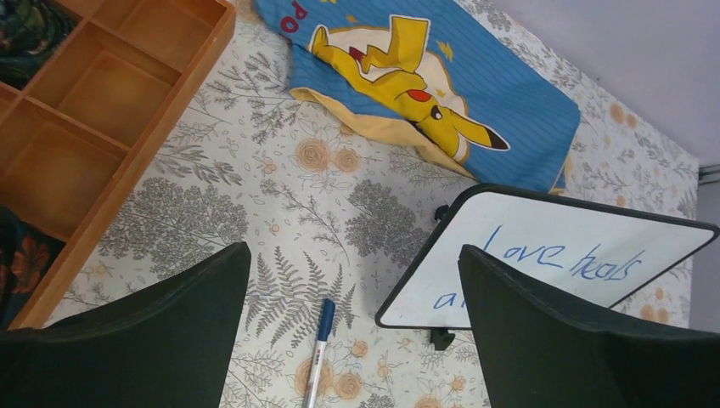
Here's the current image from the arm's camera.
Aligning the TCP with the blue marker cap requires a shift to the left.
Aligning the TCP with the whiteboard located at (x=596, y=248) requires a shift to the right.
